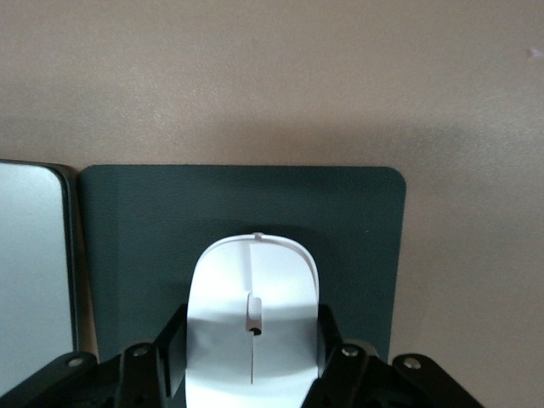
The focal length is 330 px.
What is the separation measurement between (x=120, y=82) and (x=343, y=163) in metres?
0.110

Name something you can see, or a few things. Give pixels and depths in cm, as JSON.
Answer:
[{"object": "white mouse", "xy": [252, 314], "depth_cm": 14.1}]

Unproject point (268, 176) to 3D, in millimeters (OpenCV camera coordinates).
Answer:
(-3, -15, 159)

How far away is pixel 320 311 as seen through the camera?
0.149 m

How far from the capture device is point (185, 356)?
14.2cm

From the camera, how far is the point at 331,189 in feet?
0.529

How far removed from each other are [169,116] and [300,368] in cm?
12.8

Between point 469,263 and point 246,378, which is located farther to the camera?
point 469,263

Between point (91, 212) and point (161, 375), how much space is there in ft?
0.314

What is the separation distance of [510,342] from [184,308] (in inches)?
7.00

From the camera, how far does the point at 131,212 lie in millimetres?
162

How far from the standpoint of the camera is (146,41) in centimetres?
14.6

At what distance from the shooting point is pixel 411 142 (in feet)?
0.516

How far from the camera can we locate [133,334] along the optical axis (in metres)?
0.176

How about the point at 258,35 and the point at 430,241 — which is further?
the point at 430,241

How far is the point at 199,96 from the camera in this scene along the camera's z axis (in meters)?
0.152

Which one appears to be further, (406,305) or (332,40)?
(406,305)

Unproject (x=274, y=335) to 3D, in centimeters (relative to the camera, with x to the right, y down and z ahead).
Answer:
(0.0, 5.5, 14.1)
